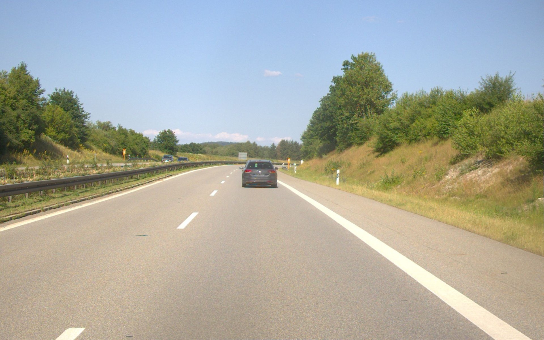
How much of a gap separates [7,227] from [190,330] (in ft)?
42.2

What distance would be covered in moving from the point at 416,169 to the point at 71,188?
100 feet

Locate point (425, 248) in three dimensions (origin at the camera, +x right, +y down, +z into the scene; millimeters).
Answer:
(2580, 1353, 16159)

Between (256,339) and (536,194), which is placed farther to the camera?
(536,194)

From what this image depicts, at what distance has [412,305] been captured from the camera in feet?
32.9

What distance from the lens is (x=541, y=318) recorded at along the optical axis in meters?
9.26

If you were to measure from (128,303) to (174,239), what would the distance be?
791cm

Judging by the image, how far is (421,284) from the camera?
1169 centimetres

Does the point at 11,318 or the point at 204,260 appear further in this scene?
the point at 204,260

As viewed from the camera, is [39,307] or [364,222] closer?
[39,307]

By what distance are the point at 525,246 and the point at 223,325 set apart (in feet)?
30.0

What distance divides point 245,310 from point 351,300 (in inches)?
51.7

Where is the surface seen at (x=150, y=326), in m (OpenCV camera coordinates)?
(-1.08, 1.43, 8.76)

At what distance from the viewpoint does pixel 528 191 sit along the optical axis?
32.9 metres

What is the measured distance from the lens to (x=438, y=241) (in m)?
17.6

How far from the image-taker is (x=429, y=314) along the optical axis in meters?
9.42

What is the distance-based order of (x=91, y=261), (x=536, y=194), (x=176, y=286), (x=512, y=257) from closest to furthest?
(x=176, y=286), (x=91, y=261), (x=512, y=257), (x=536, y=194)

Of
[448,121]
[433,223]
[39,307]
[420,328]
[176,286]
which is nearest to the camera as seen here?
[420,328]

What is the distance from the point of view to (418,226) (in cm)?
2119

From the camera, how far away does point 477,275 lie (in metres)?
12.5

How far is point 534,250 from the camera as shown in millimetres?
15922

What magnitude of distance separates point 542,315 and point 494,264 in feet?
14.6

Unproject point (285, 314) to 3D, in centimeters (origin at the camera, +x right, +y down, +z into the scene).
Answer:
(14, 142, 941)
